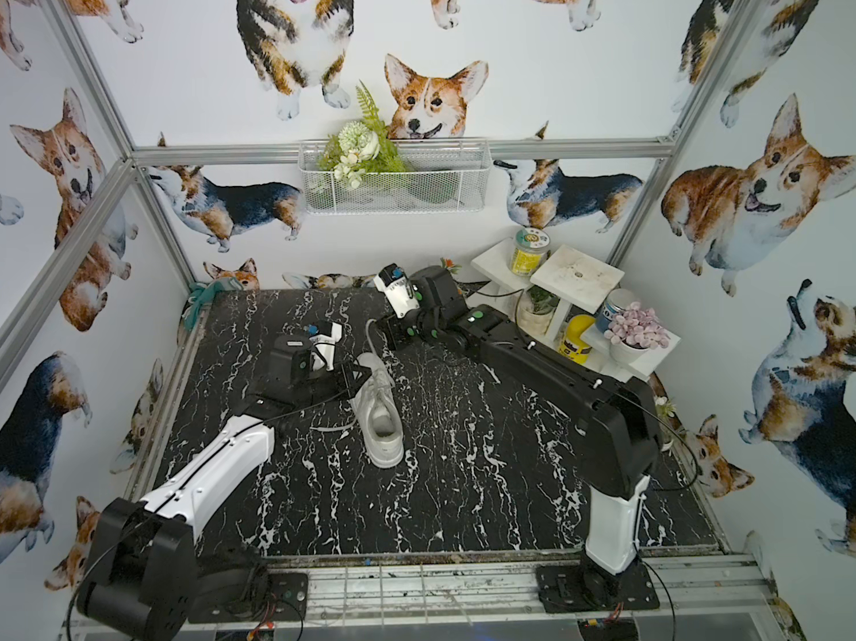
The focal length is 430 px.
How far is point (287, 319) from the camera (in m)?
1.17
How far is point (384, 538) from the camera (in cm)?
82.0
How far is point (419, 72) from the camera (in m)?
0.85
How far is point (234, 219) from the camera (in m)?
1.10
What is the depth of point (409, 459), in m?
0.92
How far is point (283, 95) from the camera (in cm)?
87.0
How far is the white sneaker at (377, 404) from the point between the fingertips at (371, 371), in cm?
10.6
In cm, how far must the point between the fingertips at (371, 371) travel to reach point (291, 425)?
22.8
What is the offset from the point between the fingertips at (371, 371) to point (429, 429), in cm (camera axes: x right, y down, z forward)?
12.6, 14.4, 13.8
